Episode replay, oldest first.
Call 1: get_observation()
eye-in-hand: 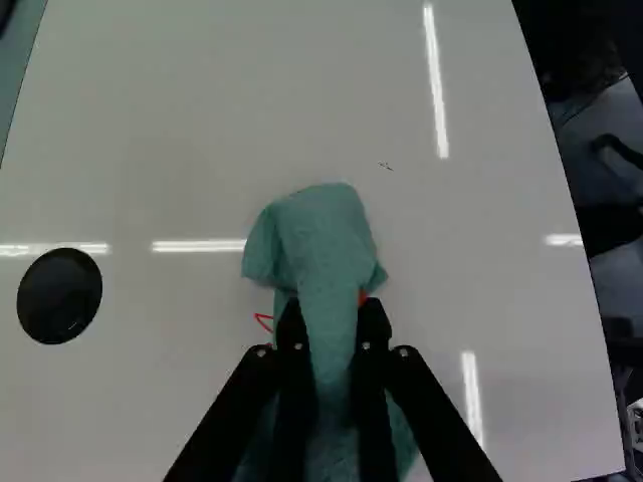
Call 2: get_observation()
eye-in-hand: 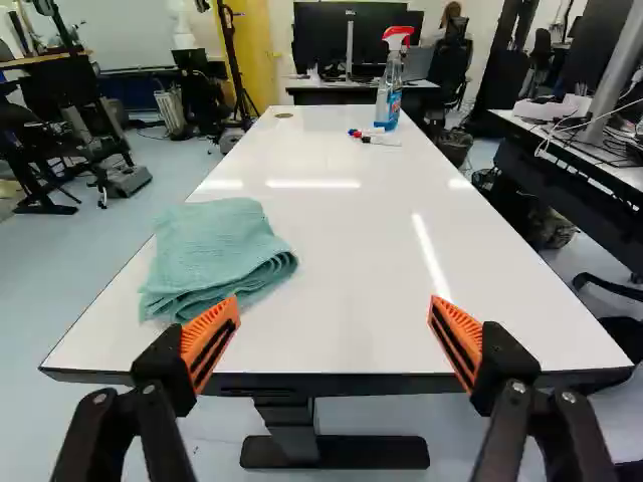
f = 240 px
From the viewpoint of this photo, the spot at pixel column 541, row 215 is 141.3 cm away.
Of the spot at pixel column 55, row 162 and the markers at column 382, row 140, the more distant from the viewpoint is the spot at pixel column 55, row 162.
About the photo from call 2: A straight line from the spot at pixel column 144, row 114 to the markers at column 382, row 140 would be 545.5 cm long.
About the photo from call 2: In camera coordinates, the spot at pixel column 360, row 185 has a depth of 50.0 cm.
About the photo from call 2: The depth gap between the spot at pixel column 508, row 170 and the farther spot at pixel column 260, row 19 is 261.7 cm.
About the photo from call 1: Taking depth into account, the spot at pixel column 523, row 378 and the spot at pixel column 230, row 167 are 32.2 cm apart.
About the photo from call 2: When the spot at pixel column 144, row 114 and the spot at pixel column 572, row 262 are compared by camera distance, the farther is the spot at pixel column 144, row 114.
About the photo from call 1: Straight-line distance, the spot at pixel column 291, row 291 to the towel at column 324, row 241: 4.8 cm.
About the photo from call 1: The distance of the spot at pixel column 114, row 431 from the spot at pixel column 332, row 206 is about 24.0 cm.
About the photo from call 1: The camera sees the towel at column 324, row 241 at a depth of 16.5 cm.
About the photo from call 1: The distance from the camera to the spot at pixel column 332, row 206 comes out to 18.2 cm.
